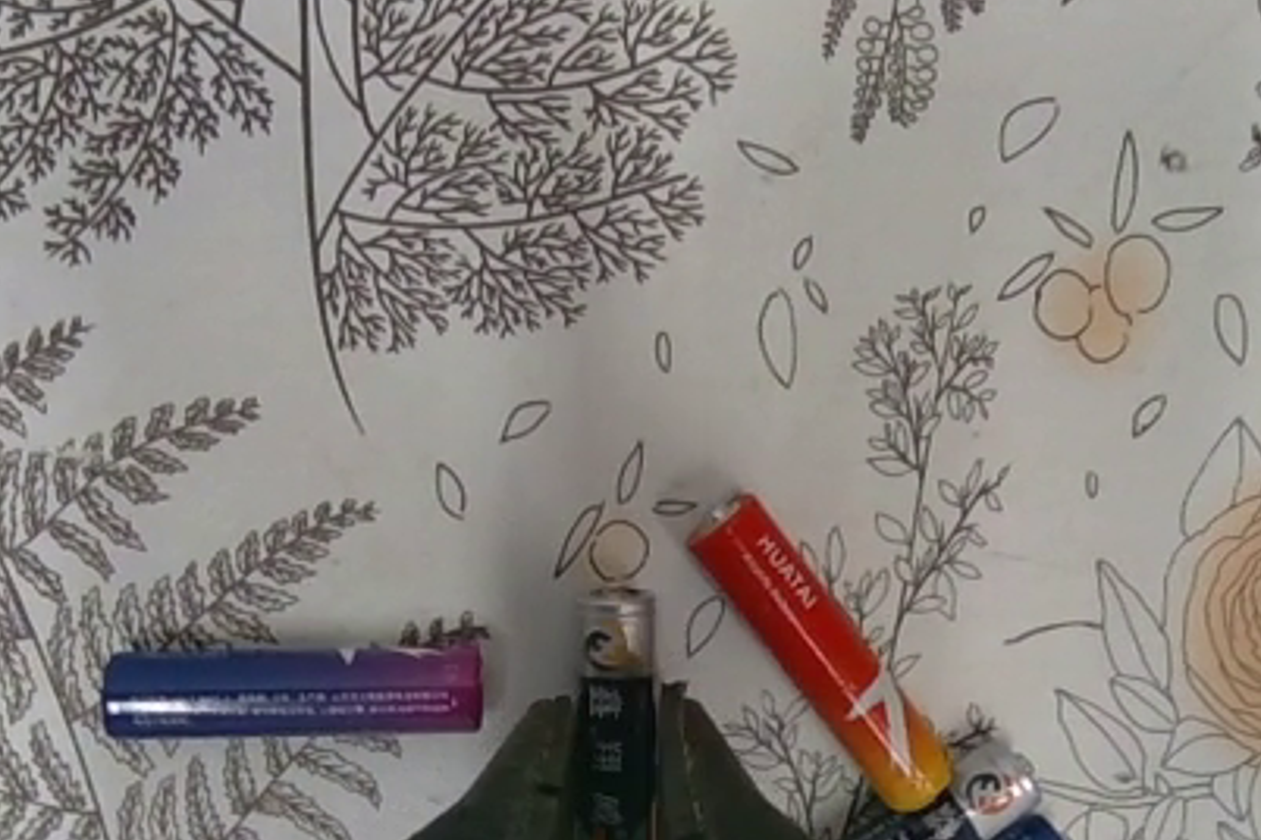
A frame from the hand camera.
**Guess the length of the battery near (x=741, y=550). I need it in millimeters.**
44 mm

